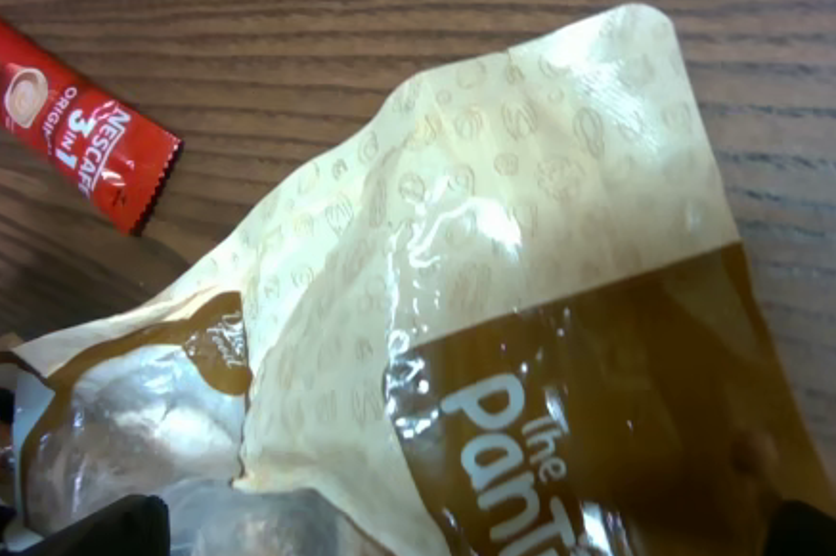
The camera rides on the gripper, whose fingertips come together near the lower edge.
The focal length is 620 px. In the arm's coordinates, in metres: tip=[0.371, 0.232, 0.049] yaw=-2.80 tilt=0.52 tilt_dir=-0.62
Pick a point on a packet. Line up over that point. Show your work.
Packet: at (108, 149)
Spot straight below the gripper: (500, 495)
Gap right in the image ≈ -0.133 m
Gap up in the image ≈ 0.080 m
Image right, in the arm's axes = (cos(yaw), sin(yaw)) = (cos(-2.80), sin(-2.80)) = (-0.942, -0.335)
Image up, in the arm's axes = (-sin(yaw), cos(yaw)) = (0.335, -0.942)
Move = gap right * image right + gap up * image up = -0.133 * (-0.942, -0.335) + 0.080 * (0.335, -0.942) = (0.152, -0.031) m
Goal = tip + move = (0.371, 0.232) + (0.152, -0.031) = (0.523, 0.201) m
Length of the move = sqrt(0.152^2 + (-0.031)^2) = 0.155 m
Lined up before the move (within 0.02 m)? 0.155 >= 0.02, so no
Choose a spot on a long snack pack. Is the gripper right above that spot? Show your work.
Long snack pack: at (458, 360)
Spot straight below the gripper: (500, 495)
Gap right in the image ≈ -0.008 m
Gap up in the image ≈ 0.024 m
Image right, in the arm's axes = (cos(yaw), sin(yaw)) = (cos(-2.80), sin(-2.80)) = (-0.942, -0.335)
Image up, in the arm's axes = (-sin(yaw), cos(yaw)) = (0.335, -0.942)
Move = gap right * image right + gap up * image up = -0.008 * (-0.942, -0.335) + 0.024 * (0.335, -0.942) = (0.016, -0.020) m
Goal = tip + move = (0.371, 0.232) + (0.016, -0.020) = (0.387, 0.212) m
Length of the move = sqrt(0.016^2 + (-0.020)^2) = 0.026 m
Lined up (within 0.02 m)? 0.026 >= 0.02, so no
